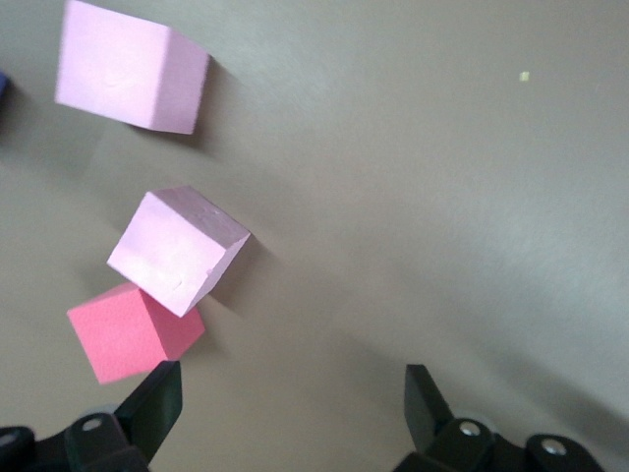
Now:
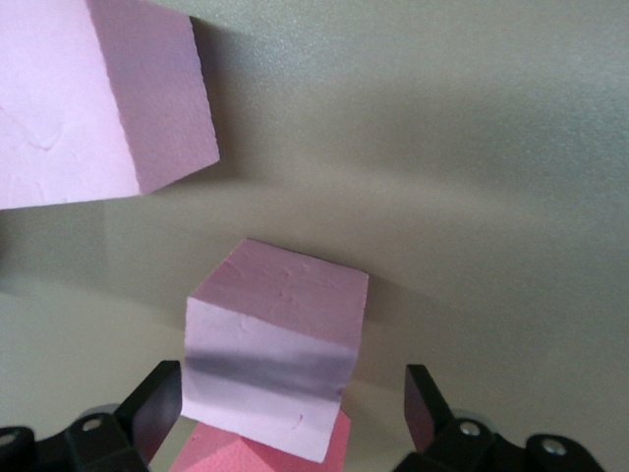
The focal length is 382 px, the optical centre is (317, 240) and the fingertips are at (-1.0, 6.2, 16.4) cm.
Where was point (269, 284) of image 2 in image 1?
[192, 208]
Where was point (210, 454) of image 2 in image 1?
[113, 296]
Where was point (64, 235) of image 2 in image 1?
[66, 138]
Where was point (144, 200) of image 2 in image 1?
[134, 138]
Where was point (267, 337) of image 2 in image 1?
[181, 228]
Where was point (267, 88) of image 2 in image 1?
[235, 108]
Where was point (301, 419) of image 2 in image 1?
[180, 284]
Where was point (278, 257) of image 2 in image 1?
[203, 201]
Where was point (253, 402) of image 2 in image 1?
[157, 265]
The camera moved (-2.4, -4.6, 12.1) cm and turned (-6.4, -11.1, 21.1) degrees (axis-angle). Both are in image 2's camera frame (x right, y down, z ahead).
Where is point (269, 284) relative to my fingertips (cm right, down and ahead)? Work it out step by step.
In image 1: (192, 208)
Lens distortion: small
Corrected for the turn = (192, 208) rotated by (6.4, 11.1, -21.1) degrees = (257, 200)
Disparity in y = 200 - 284 = -84 px
Pixels from centre = 200 - 240 = -40 px
Depth = (focal length * move down - pixels from centre * move ahead) / disparity = (382 * (-4.6) - (-40) * 12.1) / (-84) = (-1757.2 - (-484)) / (-84) = -1273.2 / (-84) = 15.2 cm
Right of the camera = (x - centre x) * depth / focal length = (269 - 317) * 15.2 / 382 = -1.9 cm
Down from the camera = (y - centre y) * depth / focal length = (284 - 240) * 15.2 / 382 = 1.8 cm
Offset = (right, down, depth) - fingertips = (-1.9, 1.8, 15.2) - (-1.0, 6.2, 16.4) = (-0.9, -4.4, -1.2) cm
Between the fingers? no
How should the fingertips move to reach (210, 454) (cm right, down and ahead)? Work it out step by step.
In image 1: (113, 296)
Lens distortion: small
Corrected for the turn = (113, 296) rotated by (6.4, 11.1, -21.1) degrees = (224, 302)
Disparity in y = 302 - 454 = -152 px
Pixels from centre = 302 - 240 = 62 px
Depth = (focal length * move down - pixels from centre * move ahead) / disparity = (382 * (-4.6) - 62 * 12.1) / (-152) = (-1757.2 - 750.2) / (-152) = -2507.4 / (-152) = 16.5 cm
Right of the camera: about -4.7 cm
Down from the camera: about 9.4 cm
Offset = (right, down, depth) - fingertips = (-4.7, 9.4, 16.5) - (-1.0, 6.2, 16.4) = (-3.7, 3.2, 0.1) cm
Between the fingers? no
